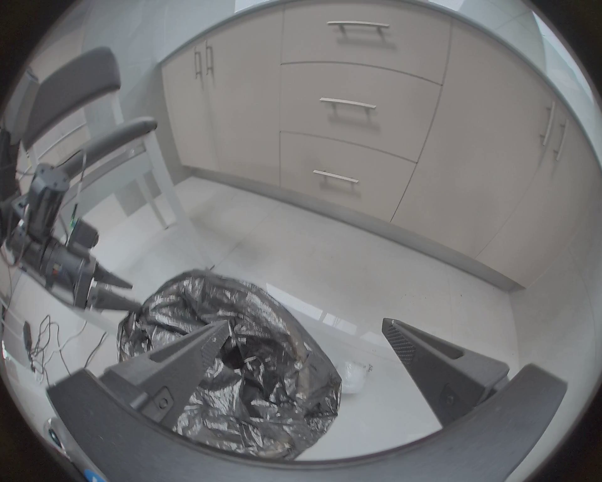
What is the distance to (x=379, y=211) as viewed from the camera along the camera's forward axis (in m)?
0.527

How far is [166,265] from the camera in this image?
1.582ft

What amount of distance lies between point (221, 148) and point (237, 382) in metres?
0.833

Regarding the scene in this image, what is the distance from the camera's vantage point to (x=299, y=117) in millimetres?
433

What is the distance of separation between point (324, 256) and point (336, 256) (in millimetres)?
44

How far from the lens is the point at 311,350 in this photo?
14.9 centimetres

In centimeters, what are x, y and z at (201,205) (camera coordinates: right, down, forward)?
(-50.9, -18.1, 73.9)

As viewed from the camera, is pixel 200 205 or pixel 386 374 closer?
pixel 386 374

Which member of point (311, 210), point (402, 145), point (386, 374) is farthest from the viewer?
point (311, 210)

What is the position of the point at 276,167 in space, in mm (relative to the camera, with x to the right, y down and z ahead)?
(-98, -289, 600)

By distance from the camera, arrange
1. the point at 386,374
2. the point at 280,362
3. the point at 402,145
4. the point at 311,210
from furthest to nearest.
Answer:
the point at 311,210 → the point at 402,145 → the point at 386,374 → the point at 280,362

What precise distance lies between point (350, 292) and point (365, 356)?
7.31 inches

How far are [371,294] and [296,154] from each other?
1.719 feet

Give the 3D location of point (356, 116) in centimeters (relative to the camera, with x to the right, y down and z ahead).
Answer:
(15.2, -34.2, 36.8)

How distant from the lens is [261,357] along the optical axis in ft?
0.571

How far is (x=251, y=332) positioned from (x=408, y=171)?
0.534 meters

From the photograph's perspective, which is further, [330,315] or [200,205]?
[200,205]

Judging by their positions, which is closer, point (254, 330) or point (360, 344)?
point (254, 330)

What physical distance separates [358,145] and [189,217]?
2.487 ft

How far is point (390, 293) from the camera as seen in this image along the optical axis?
18.40 inches

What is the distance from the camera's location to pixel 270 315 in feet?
0.540

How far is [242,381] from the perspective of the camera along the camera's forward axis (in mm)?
140

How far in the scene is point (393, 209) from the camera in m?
0.496
